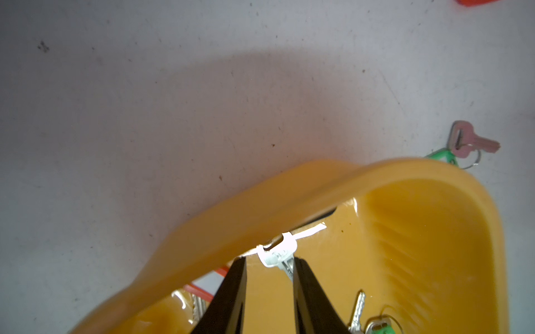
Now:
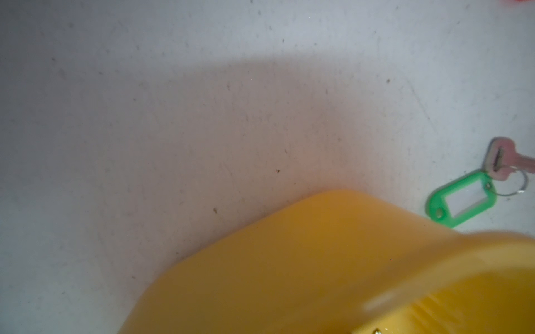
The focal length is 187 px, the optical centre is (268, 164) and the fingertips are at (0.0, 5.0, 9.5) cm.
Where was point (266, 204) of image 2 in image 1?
[263, 173]
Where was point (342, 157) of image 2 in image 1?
[326, 134]
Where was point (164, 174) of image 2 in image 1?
[178, 146]
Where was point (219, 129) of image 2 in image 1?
[224, 109]
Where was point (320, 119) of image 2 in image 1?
[307, 102]
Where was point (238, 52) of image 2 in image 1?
[240, 45]
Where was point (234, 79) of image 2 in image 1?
[237, 67]
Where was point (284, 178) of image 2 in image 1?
[278, 151]
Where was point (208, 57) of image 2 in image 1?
[216, 49]
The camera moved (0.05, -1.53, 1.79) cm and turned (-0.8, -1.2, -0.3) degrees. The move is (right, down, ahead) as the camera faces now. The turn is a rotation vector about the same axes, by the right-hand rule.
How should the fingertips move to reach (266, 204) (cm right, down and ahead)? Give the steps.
In image 1: (263, 173)
Lens distortion: small
With the camera's turn undone = (263, 173) rotated by (0.8, 1.2, 0.3) degrees = (267, 170)
Disparity in y = 170 − 204 = -34 px
Pixels from centre = 170 − 164 = 6 px
Depth = (focal length × move down − pixels from centre × move ahead) / disparity = (187 × (-1.53) − 6 × 1.79) / (-34) = (-286.11 − 10.74) / (-34) = -296.85 / (-34) = 8.7 cm
Right of the camera = (x − centre x) × depth / focal length = (266 − 268) × 8.7 / 187 = -0.1 cm
Down from the camera = (y − centre y) × depth / focal length = (204 − 164) × 8.7 / 187 = 1.9 cm
From the fingertips = (right, down, depth) − fingertips = (-0.1, 1.9, 8.7) − (0.0, 5.0, 9.5) = (-0.1, -3.1, -0.8) cm
Would closing now pinch that exact spot? no
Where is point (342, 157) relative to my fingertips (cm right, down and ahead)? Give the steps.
In image 1: (326, 134)
Lens distortion: small, but non-square pixels can throw off triangulation
Estimated depth ≈ 9.8 cm
Right of the camera = (x − centre x) × depth / focal length = (342 − 268) × 9.8 / 187 = 3.9 cm
Down from the camera = (y − centre y) × depth / focal length = (157 − 164) × 9.8 / 187 = -0.4 cm
From the fingertips = (right, down, depth) − fingertips = (3.9, -0.4, 9.8) − (0.0, 5.0, 9.5) = (3.9, -5.4, 0.3) cm
Would closing now pinch that exact spot? no
